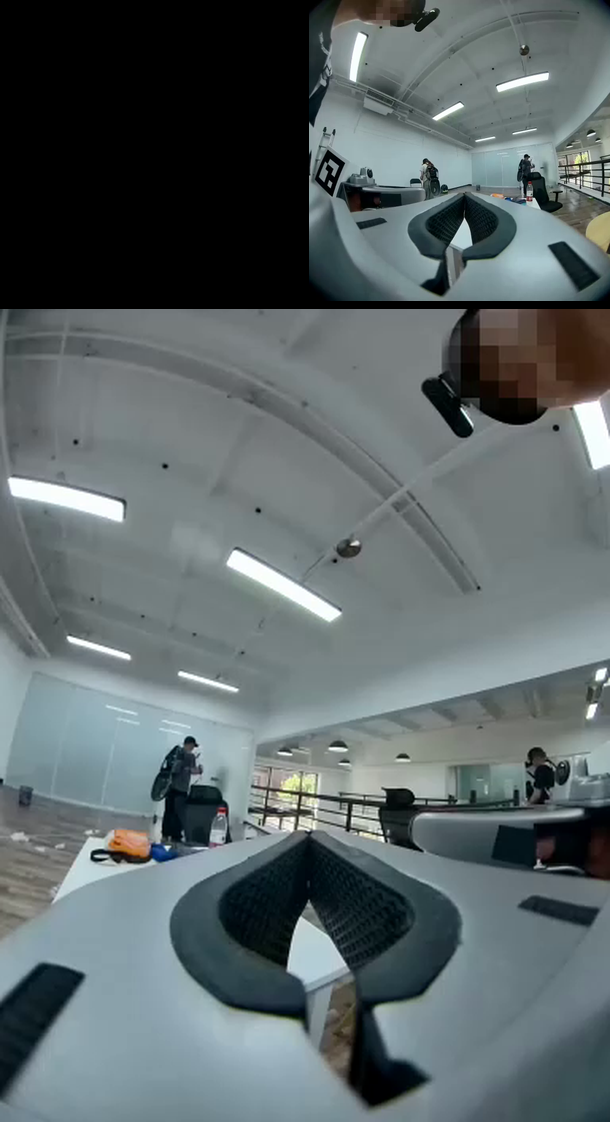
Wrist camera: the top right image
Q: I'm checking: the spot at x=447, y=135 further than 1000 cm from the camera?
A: No.
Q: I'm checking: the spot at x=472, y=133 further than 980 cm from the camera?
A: No.
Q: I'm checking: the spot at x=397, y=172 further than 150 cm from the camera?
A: Yes.
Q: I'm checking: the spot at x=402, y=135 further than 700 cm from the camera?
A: No.
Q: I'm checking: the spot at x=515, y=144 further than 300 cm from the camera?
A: Yes.
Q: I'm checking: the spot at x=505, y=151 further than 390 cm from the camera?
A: Yes.
